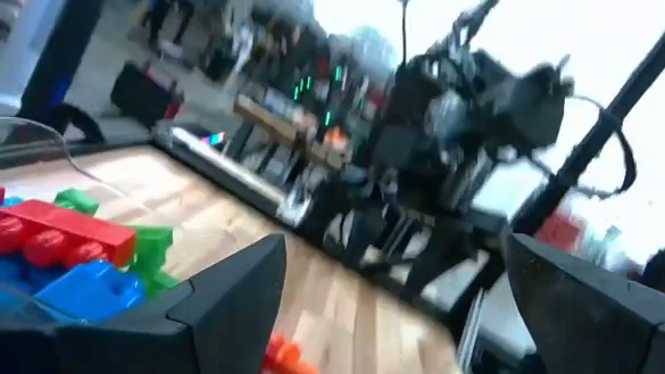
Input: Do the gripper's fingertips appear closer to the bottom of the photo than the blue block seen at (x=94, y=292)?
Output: no
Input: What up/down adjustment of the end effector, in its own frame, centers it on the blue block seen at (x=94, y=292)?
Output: down by 4.2in
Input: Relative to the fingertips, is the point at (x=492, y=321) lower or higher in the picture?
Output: lower
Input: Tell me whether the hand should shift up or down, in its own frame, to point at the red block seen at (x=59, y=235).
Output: down
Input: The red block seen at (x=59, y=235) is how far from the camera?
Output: ~12.1in
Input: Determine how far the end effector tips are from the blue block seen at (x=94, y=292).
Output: ~10.5in
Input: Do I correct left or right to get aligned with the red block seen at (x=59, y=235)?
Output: left
